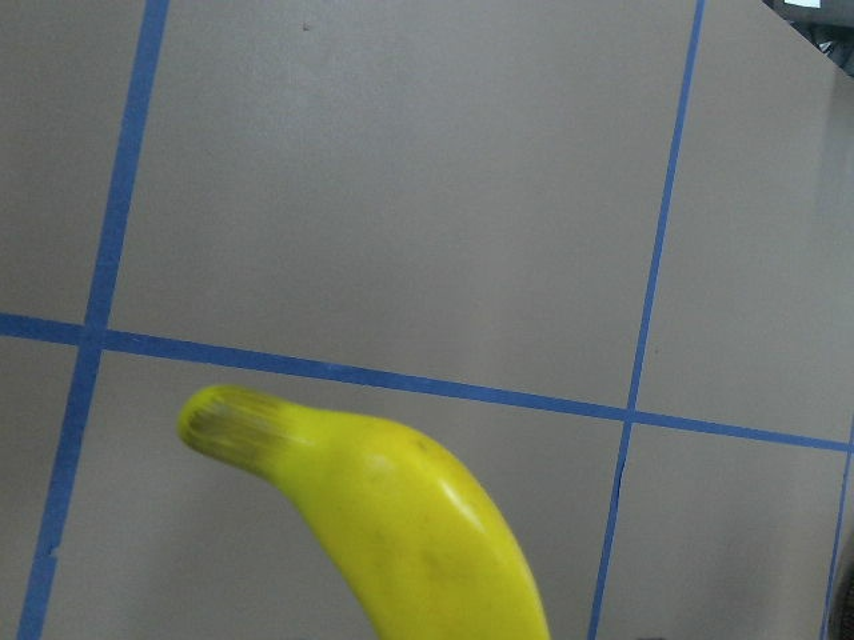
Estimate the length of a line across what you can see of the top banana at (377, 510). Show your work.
Actual size ≈ 3.7 cm
Edge pixels: (331, 556), (442, 447)
Apparent size = √((442 - 331)² + (556 - 447)²) = 156 px
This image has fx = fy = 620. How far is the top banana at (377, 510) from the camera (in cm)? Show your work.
Distance from the camera = focal length · actual size / apparent size = 620 · 3.7 / 156 = 14.7 cm
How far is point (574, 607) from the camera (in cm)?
48.7
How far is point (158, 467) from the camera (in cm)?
31.7
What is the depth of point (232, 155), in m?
0.33
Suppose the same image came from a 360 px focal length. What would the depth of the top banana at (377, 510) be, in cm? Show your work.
Distance from the camera = focal length · actual size / apparent size = 360 · 3.7 / 156 = 8.5 cm
